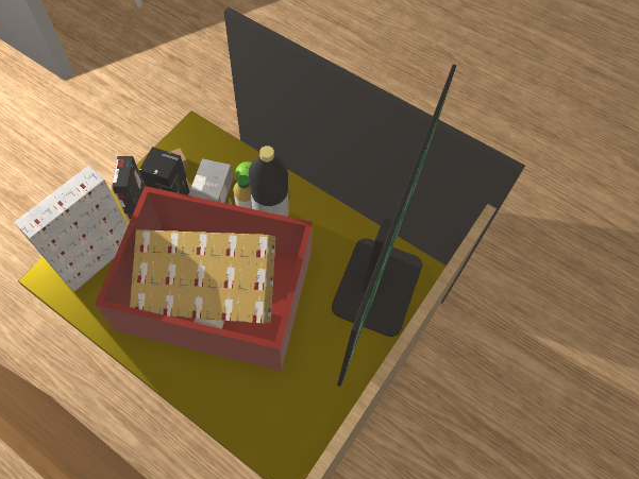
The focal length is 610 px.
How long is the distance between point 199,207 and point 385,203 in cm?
66.4

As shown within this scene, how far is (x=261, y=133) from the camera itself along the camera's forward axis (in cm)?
199.0

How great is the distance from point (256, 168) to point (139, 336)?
48.0cm

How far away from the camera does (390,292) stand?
4.833 feet

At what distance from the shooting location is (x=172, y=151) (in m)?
1.593

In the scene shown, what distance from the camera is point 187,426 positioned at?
1.930 m

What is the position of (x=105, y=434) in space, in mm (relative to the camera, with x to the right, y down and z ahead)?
(-669, 612, 1907)

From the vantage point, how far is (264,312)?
4.199ft

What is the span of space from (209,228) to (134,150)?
106.5 centimetres

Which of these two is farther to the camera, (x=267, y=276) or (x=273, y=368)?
(x=273, y=368)

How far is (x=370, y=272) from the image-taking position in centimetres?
137.2

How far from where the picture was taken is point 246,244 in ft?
4.257

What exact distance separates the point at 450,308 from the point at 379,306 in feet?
2.485

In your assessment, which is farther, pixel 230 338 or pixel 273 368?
pixel 273 368

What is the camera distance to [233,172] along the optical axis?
1.621 metres

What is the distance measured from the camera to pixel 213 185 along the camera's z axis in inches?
59.83

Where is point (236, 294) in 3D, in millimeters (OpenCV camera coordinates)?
(-176, 117, 1294)

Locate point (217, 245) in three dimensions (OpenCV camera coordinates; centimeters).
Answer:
(-22.1, 1.4, 131.1)

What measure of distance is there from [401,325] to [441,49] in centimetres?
166.1

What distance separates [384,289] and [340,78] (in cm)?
53.7
